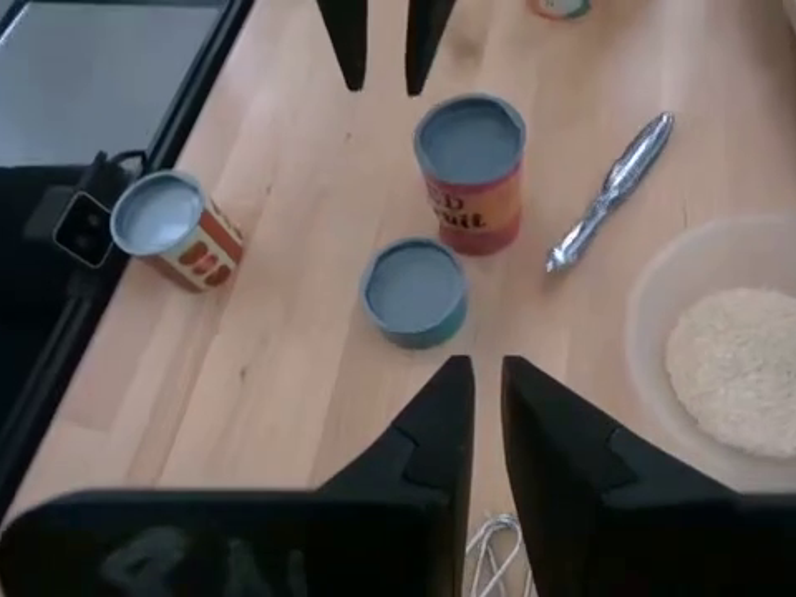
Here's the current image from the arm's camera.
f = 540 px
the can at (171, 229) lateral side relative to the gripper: Left.
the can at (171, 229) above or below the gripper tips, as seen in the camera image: Above.
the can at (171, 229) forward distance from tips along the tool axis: 0.243 metres.
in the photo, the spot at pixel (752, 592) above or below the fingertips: Below.
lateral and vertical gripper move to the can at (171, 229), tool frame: Left: 0.183 metres and down: 0.025 metres.
